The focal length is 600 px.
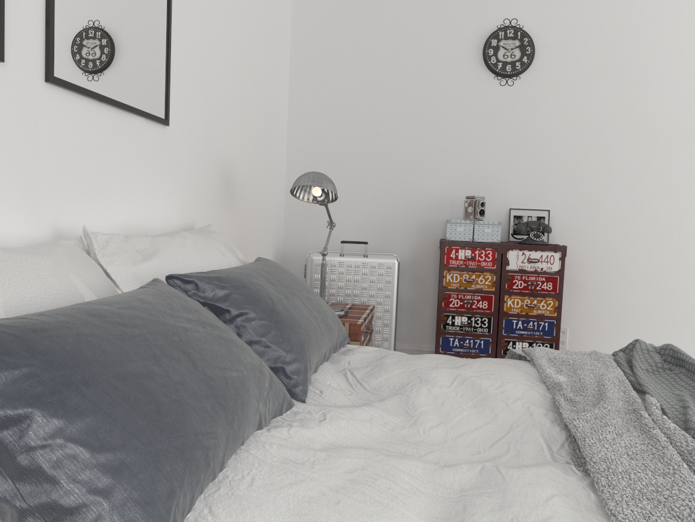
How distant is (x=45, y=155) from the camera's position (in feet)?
5.21

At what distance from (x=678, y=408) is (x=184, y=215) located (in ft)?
6.20

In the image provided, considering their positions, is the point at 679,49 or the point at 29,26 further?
the point at 679,49

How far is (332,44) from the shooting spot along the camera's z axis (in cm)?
404

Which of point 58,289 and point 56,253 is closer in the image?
point 58,289

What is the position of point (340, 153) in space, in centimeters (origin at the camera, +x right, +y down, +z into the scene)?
(-5, -73, 407)

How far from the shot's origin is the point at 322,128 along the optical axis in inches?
161

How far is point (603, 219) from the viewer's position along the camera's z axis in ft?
12.7

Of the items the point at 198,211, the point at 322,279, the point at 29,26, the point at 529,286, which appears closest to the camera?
the point at 29,26

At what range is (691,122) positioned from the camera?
375 centimetres

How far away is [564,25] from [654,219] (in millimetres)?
1359

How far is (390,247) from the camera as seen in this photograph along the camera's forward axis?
406cm

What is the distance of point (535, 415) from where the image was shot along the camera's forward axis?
160 cm

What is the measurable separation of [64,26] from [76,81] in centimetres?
14

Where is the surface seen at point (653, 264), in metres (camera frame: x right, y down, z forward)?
(1.95, 0.02, 3.83)

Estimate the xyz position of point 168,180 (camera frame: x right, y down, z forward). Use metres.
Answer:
(-0.69, -0.31, 2.33)

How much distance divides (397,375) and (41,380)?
1218 millimetres

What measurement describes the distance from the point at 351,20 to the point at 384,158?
945mm

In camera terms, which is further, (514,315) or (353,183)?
(353,183)

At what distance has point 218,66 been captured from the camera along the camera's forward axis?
9.15 ft

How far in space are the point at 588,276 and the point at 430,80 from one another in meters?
1.63

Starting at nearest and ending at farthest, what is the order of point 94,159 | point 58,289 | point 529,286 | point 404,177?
point 58,289
point 94,159
point 529,286
point 404,177

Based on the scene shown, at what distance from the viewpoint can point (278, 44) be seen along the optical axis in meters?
3.79
